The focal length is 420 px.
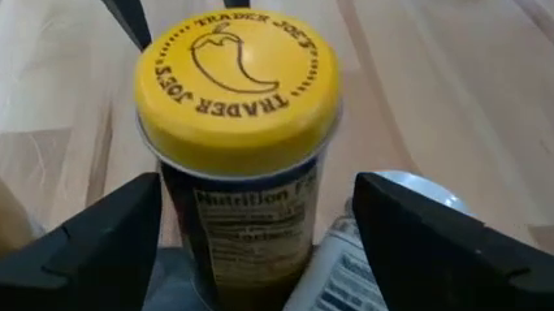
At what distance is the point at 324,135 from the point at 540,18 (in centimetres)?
27.4

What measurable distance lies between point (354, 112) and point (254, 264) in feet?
0.465

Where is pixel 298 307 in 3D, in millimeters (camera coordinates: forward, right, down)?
(129, 6, 44)

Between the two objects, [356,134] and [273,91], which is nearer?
[273,91]

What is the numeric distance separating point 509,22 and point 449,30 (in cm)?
4.1

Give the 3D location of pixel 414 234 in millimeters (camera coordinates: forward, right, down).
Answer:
(87, 26, 15)

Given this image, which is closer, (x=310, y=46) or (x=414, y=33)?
(x=310, y=46)

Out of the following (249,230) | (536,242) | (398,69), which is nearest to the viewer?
(249,230)

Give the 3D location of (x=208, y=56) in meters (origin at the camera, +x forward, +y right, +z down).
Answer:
(0.094, -0.016, -0.022)

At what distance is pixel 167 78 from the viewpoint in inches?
3.56

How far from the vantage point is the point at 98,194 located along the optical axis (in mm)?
204

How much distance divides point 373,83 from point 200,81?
0.184 metres

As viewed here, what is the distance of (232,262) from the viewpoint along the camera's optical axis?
119 mm

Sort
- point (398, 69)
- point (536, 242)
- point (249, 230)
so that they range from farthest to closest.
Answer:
point (398, 69) → point (536, 242) → point (249, 230)

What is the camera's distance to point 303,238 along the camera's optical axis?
123 mm

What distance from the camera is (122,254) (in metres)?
0.074

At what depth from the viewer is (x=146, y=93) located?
0.290 ft

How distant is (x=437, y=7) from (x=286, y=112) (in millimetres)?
262

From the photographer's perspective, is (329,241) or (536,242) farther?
(536,242)

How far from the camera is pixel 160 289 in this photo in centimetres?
17.1

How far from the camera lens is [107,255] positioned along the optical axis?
6.7 cm

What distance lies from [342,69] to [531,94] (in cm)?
10.3

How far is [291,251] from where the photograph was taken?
0.402ft
